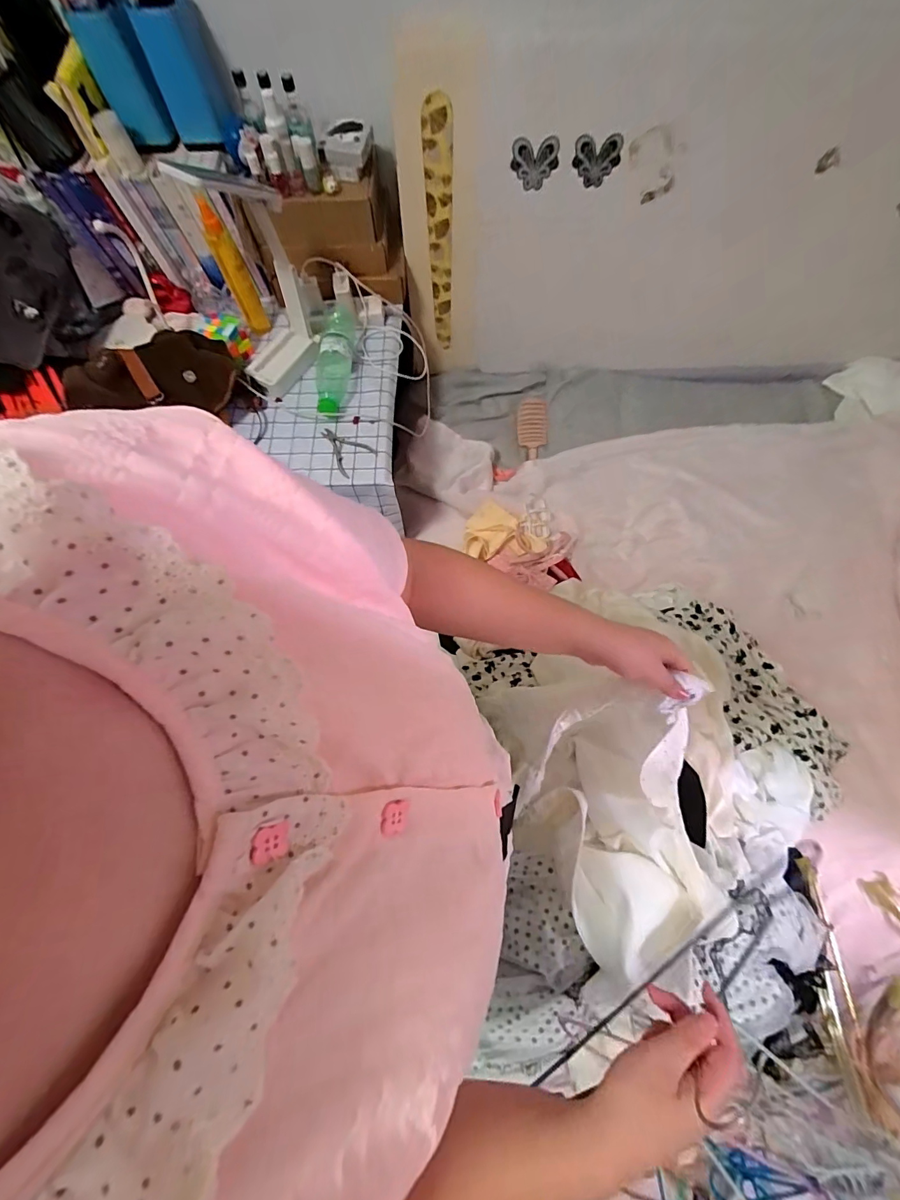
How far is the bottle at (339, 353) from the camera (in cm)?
81.9
